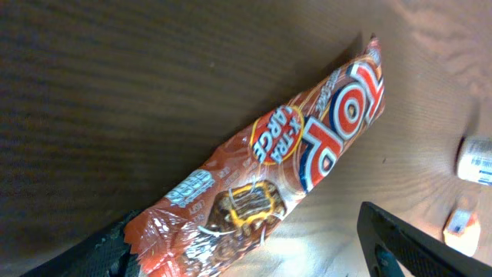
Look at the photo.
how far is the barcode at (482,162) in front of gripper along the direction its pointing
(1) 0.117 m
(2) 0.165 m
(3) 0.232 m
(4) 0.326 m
3
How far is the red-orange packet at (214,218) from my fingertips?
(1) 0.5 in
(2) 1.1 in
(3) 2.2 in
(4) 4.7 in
1
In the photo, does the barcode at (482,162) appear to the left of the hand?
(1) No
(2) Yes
1
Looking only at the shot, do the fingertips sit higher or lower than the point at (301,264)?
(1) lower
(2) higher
2
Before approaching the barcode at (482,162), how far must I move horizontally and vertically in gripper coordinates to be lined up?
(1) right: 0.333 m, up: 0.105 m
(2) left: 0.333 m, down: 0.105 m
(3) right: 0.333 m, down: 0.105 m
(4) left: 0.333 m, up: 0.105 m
3
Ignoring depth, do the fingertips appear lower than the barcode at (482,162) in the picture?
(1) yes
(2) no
1
